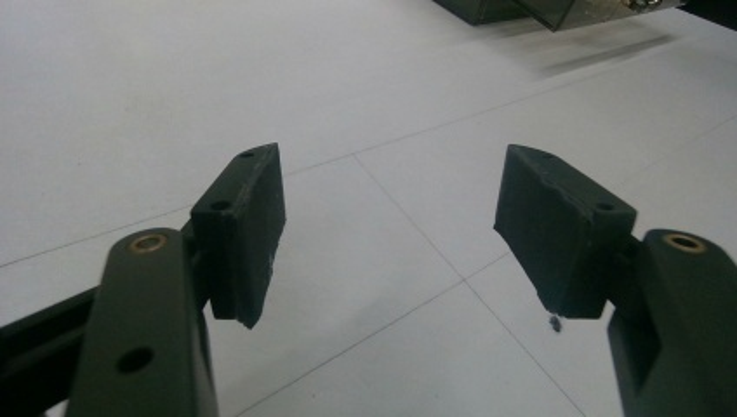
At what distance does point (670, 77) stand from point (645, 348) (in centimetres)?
38.6

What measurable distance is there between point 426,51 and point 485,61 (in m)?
0.05

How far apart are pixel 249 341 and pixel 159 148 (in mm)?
118

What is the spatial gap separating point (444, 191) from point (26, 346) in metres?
0.17

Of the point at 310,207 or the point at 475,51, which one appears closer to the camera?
the point at 310,207

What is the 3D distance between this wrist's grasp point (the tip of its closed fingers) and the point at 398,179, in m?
0.10

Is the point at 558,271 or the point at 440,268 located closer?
the point at 558,271

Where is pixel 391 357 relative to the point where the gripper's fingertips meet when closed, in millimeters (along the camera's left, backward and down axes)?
(-4, -32, 60)

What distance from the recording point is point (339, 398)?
12.8 centimetres

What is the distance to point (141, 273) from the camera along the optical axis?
2.63 inches

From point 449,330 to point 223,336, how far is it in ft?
0.28

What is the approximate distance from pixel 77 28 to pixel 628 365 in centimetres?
35.4

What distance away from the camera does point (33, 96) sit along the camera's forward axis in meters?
0.21

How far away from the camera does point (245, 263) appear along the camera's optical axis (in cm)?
8.2

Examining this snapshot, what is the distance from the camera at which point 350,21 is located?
1.094 ft

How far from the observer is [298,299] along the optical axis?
150 millimetres

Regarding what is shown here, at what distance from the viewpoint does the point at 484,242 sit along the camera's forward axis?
183 mm

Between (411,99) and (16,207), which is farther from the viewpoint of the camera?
(411,99)

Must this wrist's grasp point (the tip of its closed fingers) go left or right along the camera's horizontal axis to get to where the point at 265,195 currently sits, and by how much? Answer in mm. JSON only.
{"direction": "left", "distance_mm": 31}

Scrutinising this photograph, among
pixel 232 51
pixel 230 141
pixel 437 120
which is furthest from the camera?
pixel 232 51

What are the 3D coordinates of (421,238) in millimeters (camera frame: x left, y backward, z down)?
(-25, -179, 14)

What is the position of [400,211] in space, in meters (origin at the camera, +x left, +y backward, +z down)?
(-0.016, -0.189, 0.001)

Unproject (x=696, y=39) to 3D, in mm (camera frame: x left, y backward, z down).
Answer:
(-367, -420, -190)

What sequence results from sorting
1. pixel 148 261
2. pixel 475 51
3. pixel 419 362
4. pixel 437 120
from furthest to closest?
pixel 475 51 > pixel 437 120 > pixel 419 362 > pixel 148 261

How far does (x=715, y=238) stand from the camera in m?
0.21

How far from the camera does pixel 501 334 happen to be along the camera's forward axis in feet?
0.50

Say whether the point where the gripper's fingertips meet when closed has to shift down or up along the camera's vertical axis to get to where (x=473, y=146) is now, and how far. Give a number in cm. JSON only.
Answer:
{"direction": "up", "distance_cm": 3.4}
